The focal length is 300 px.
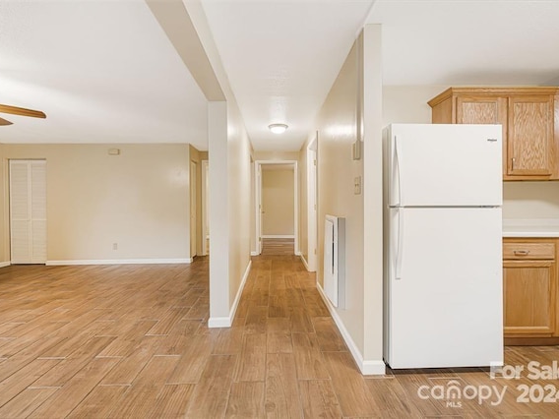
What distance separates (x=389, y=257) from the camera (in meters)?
2.10

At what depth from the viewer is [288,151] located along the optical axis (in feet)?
22.8

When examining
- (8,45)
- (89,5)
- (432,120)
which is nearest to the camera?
(89,5)

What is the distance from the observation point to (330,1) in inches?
70.6

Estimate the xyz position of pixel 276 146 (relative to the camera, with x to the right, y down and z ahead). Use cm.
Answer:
(-8, -135, 637)

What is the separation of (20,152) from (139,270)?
3.40 metres

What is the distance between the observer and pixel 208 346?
248cm

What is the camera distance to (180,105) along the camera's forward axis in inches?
150

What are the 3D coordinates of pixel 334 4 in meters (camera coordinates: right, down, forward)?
(0.33, -1.24, 1.82)

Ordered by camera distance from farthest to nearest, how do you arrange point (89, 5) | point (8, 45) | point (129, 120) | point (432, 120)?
point (129, 120), point (432, 120), point (8, 45), point (89, 5)

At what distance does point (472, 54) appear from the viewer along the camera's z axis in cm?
243

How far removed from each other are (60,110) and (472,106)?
471 cm

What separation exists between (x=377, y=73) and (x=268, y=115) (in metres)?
2.22

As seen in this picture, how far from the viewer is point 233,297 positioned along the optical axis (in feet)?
10.7

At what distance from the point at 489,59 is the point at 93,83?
367 cm

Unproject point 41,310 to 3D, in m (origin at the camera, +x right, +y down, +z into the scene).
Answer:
(-2.68, 1.14, 3.36)

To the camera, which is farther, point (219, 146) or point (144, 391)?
point (219, 146)

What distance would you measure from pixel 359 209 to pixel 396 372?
45.6 inches

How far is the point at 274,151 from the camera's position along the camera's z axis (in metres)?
6.94

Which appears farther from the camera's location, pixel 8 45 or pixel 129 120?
pixel 129 120

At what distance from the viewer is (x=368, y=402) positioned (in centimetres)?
177

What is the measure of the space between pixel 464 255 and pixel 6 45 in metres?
3.72

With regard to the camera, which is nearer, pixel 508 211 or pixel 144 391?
pixel 144 391
